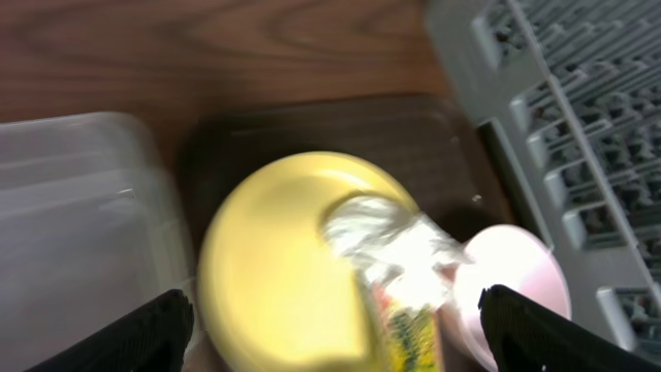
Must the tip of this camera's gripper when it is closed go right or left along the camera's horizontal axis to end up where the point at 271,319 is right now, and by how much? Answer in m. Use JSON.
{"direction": "left", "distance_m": 0.046}

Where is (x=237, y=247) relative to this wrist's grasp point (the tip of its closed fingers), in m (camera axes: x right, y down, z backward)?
(-0.073, 0.013, -0.163)

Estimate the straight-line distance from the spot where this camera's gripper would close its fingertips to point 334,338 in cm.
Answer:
19.0

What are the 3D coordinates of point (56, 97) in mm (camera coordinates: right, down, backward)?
(-210, -68, -251)

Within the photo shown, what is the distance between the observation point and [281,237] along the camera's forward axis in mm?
275

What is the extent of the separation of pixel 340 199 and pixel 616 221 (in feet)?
0.743

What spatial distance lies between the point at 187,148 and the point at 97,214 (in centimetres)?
7.9

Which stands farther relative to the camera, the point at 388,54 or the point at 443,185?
the point at 388,54

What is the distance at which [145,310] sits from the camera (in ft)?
0.246

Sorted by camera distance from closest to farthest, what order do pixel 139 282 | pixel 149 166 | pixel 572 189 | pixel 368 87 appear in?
1. pixel 139 282
2. pixel 149 166
3. pixel 572 189
4. pixel 368 87

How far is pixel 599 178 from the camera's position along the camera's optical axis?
275 millimetres

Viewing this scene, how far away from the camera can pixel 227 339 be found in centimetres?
23.2

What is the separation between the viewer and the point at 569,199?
11.81 inches

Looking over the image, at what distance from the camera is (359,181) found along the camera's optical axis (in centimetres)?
30.7

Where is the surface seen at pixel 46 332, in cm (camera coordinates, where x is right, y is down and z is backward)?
(-18.0, 9.1, -20.8)

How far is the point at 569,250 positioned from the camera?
0.309 m

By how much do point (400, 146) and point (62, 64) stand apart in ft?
0.973

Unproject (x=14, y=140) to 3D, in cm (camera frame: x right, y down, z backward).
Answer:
(-22.5, -3.3, -23.5)

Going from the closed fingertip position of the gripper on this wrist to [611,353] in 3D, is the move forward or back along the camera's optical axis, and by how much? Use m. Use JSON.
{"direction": "back", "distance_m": 0.037}

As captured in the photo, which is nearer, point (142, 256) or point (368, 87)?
point (142, 256)

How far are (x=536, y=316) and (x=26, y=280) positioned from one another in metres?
0.281

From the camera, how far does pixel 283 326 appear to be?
255mm

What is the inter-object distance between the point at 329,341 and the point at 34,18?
13.61 inches

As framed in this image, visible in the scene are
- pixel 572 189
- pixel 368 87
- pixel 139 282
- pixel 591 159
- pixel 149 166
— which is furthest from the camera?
pixel 368 87

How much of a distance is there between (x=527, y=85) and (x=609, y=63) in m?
0.242

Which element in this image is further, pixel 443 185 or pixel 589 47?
pixel 589 47

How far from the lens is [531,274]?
30.5 centimetres
